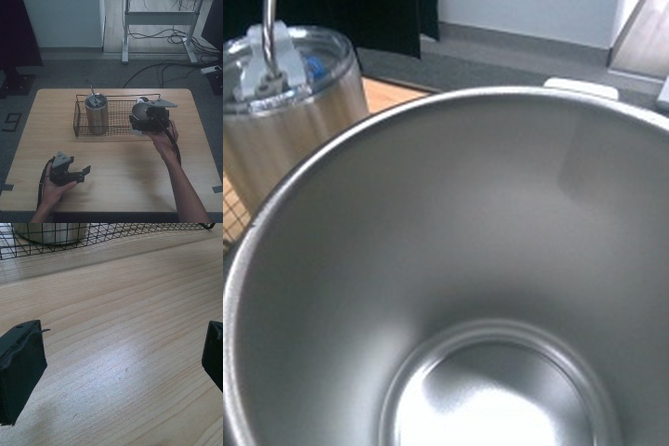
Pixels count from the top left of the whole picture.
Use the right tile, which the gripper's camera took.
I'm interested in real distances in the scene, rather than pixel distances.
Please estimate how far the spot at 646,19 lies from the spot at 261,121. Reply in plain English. The distance of the spot at 646,19 from the spot at 261,121 is about 2147 mm.
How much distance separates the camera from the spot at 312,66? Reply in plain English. The camera is separated from the spot at 312,66 by 215 mm.
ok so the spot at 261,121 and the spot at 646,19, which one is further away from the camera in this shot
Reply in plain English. Ranking the spot at 261,121 and the spot at 646,19 by depth, the farther comes out as the spot at 646,19.
